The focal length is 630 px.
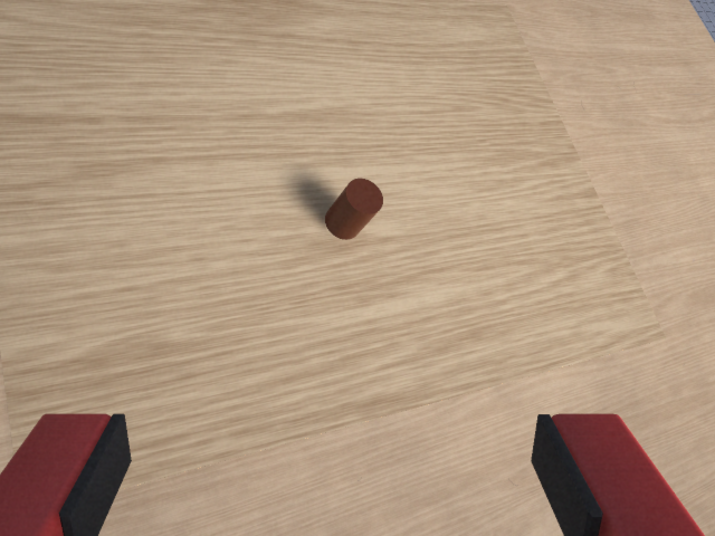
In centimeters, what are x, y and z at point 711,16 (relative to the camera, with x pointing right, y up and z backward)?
(131.3, 93.7, -237.9)

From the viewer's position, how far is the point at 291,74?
39.8 centimetres

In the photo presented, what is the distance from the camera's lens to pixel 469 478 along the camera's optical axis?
0.334 metres

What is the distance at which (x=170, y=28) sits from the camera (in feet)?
1.227

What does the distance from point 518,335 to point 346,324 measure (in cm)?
11.5

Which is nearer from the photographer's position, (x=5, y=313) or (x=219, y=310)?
(x=5, y=313)

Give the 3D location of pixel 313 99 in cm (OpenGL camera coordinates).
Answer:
(-2.8, 10.7, -39.7)

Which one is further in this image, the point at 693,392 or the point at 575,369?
the point at 693,392

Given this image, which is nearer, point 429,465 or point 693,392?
point 429,465

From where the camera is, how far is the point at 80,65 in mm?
339

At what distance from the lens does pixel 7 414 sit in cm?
25.7

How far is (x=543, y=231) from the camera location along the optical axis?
17.08 inches

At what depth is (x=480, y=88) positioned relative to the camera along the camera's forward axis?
18.47 inches

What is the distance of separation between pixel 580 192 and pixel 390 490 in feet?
0.886

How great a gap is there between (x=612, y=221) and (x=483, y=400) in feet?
0.639

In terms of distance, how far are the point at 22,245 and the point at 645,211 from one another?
0.429 m

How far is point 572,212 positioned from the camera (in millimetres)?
454
